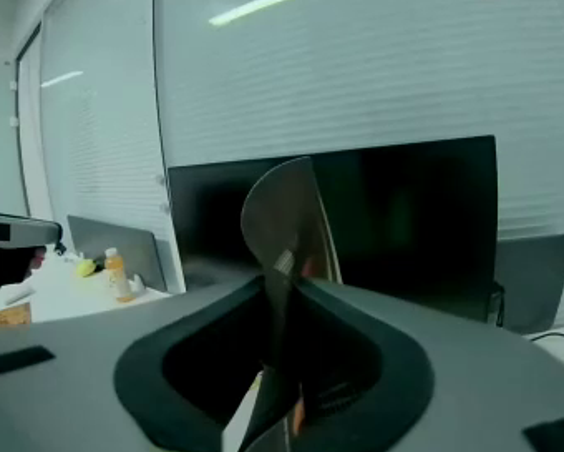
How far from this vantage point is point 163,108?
668 mm

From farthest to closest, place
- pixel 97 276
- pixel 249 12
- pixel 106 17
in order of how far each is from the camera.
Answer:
1. pixel 97 276
2. pixel 106 17
3. pixel 249 12

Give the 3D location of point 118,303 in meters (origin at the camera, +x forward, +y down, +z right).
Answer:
(0.823, 0.299, -0.572)

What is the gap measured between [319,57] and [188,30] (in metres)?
0.420

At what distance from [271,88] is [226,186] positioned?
25.9 cm

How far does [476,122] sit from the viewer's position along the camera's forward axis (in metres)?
0.373

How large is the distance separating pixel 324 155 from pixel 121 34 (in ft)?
3.104

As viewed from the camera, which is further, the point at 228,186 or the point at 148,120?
the point at 148,120

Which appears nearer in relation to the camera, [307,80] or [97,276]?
[307,80]

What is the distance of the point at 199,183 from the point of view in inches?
19.08

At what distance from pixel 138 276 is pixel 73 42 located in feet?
3.929

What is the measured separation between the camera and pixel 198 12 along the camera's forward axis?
0.518 m

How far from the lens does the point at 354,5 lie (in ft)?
1.234

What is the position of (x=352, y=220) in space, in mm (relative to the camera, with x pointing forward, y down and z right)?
(360, -6, 102)

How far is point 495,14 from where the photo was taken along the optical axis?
275 millimetres

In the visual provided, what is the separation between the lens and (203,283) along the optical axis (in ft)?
1.861

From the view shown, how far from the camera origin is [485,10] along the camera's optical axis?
0.280m

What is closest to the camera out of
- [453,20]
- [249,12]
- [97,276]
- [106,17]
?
[453,20]

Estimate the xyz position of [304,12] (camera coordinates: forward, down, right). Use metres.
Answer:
(0.419, -0.461, 0.050)

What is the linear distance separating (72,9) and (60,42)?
205 mm

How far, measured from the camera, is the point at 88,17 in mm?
732

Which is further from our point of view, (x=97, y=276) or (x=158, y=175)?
(x=97, y=276)

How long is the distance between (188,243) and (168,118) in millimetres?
398
